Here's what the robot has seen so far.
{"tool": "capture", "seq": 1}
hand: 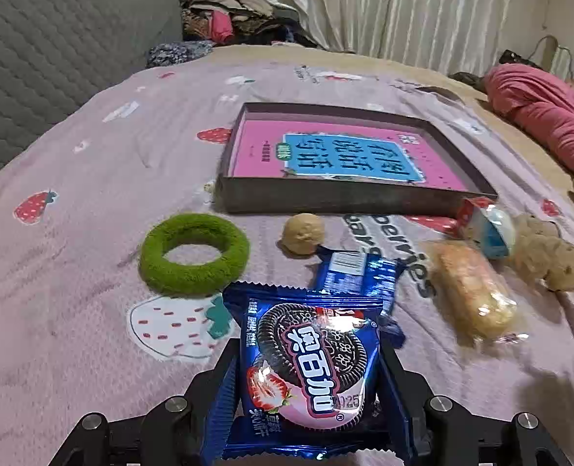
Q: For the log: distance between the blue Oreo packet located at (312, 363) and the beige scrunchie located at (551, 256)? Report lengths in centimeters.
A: Close to 23.4cm.
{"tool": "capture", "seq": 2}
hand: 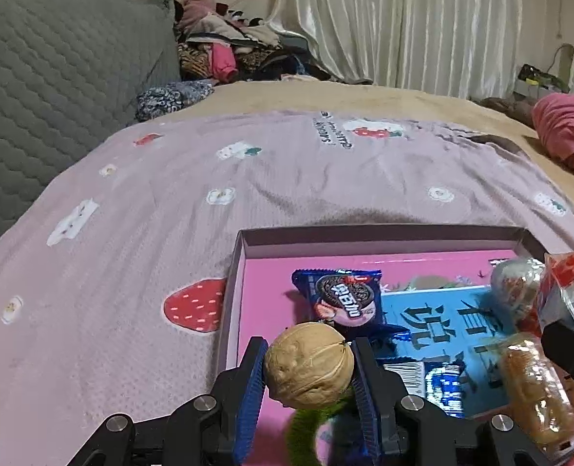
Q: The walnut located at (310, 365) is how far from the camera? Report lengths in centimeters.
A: Maybe 9.3cm.
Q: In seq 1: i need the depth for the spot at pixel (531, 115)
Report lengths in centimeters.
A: The spot at pixel (531, 115) sits about 65.8cm away.
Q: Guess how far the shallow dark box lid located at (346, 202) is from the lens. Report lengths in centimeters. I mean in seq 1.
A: 28.7cm, roughly.
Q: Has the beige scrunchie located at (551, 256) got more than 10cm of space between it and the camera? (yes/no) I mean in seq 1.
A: yes
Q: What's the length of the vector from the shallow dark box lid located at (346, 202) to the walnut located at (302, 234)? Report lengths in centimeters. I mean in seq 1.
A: Estimated: 7.6cm.
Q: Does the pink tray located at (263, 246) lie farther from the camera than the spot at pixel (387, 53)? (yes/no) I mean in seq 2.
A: no
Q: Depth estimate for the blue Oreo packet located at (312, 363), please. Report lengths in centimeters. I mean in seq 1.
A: Around 9.4cm.
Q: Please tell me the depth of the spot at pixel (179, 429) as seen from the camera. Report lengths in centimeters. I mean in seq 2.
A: It's 6.2cm away.
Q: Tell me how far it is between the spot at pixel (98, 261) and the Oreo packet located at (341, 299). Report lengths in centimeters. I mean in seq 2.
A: 24.2cm or so.
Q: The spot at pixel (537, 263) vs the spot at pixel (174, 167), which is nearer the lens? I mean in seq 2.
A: The spot at pixel (537, 263) is nearer.
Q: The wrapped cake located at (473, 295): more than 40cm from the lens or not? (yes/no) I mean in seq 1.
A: no
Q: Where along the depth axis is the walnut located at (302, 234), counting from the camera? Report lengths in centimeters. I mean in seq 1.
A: 23.5cm.
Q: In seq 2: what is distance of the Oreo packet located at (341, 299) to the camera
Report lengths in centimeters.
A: It's 19.7cm away.
